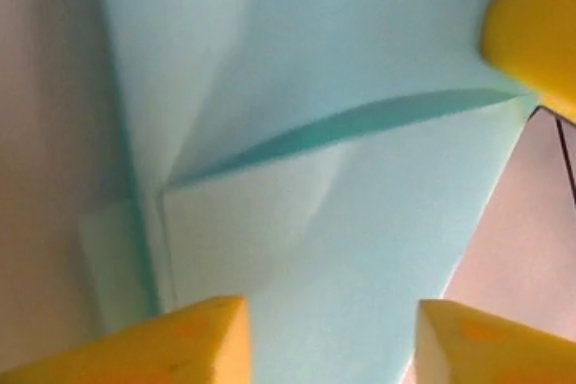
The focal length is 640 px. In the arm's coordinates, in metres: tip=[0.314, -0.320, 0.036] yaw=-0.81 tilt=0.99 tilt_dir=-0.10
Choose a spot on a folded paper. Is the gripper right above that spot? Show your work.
Folded paper: at (325, 0)
Where the gripper would land: (213, 304)
Offset right in the picture ~ 0.028 m
Offset up in the picture ~ 0.061 m
Picture right, in the arm's axes = (cos(yaw), sin(yaw)) = (cos(-0.81), sin(-0.81)) = (0.689, -0.724)
Picture up, in the arm's axes = (-sin(yaw), cos(yaw)) = (0.724, 0.689)
Move = offset right * picture right + offset up * picture up = 0.028 * (0.689, -0.724) + 0.061 * (0.724, 0.689) = (0.063, 0.022) m
Target = tip + move = (0.314, -0.320) + (0.063, 0.022) = (0.377, -0.298) m
Distance to move = sqrt(0.063**2 + 0.022**2) = 0.067 m
Lined up (within 0.02 m)? 0.067 >= 0.02, so no
